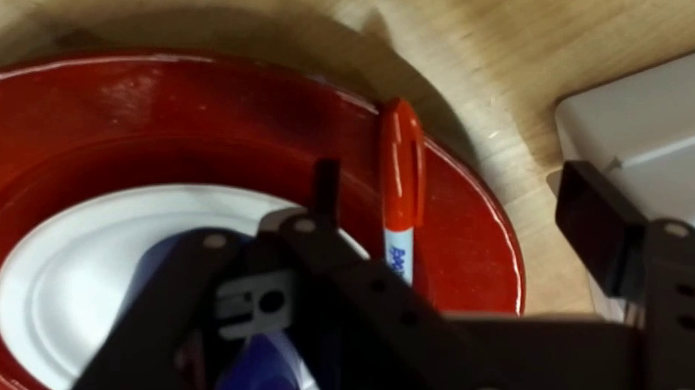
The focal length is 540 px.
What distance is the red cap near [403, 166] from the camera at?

approx. 16.4 centimeters

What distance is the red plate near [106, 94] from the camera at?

approx. 15.2 centimeters

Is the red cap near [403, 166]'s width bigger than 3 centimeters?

no

